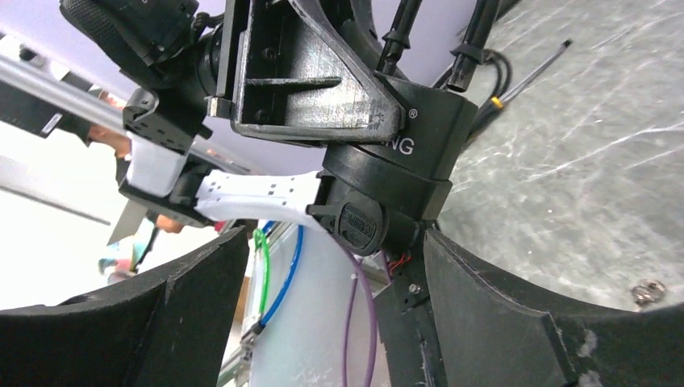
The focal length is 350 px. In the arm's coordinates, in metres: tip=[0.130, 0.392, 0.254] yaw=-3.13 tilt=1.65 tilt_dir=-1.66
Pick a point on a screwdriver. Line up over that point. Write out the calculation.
Screwdriver: at (494, 105)
Spot straight below the gripper: (357, 247)
Gap right in the picture ≈ 0.037 m
Gap up in the picture ≈ 0.302 m
Picture right, in the arm's axes = (cos(yaw), sin(yaw)) = (cos(-3.13), sin(-3.13)) = (-1.000, -0.012)
Picture up, in the arm's axes = (-sin(yaw), cos(yaw)) = (0.012, -1.000)
Move = gap right × picture right + gap up × picture up = 0.037 × (-1.000, -0.012) + 0.302 × (0.012, -1.000) = (-0.033, -0.302) m
Target = tip + move = (0.130, 0.392) + (-0.033, -0.302) = (0.097, 0.090) m
Distance to move = √((-0.033)² + (-0.302)²) = 0.304 m
Lined up before moving (within 0.02 m)? 0.304 ≥ 0.02, so no
